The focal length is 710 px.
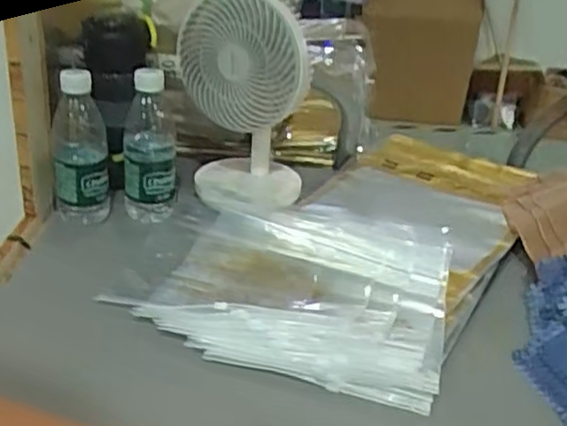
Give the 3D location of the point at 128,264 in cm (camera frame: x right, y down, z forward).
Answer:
(-16.6, 5.6, 75.4)

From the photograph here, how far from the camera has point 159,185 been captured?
81.0 cm

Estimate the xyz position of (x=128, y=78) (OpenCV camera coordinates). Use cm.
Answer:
(-17.5, -15.1, 79.2)

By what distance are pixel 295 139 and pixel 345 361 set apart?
0.513 metres

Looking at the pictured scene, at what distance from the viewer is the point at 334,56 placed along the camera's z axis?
138.0 cm

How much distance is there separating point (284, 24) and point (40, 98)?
0.951 feet

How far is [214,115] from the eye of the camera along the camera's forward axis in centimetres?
85.8

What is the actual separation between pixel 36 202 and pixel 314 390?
0.415 metres

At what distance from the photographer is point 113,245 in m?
0.786

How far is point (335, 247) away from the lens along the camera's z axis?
0.754 m

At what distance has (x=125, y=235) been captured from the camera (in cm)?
82.8

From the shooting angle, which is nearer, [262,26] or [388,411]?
[388,411]

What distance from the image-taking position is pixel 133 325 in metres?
0.650

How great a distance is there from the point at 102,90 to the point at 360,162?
0.355 meters

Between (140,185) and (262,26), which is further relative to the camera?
(140,185)

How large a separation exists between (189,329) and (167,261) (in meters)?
0.142

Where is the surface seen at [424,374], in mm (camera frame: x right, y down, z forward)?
(118, 135, 588)

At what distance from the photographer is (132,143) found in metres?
0.814

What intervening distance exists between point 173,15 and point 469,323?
0.497m

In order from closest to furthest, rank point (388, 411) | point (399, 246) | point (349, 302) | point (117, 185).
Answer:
point (388, 411), point (349, 302), point (399, 246), point (117, 185)

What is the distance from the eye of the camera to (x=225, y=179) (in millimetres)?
865

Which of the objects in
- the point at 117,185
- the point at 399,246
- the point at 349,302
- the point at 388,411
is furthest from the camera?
the point at 117,185
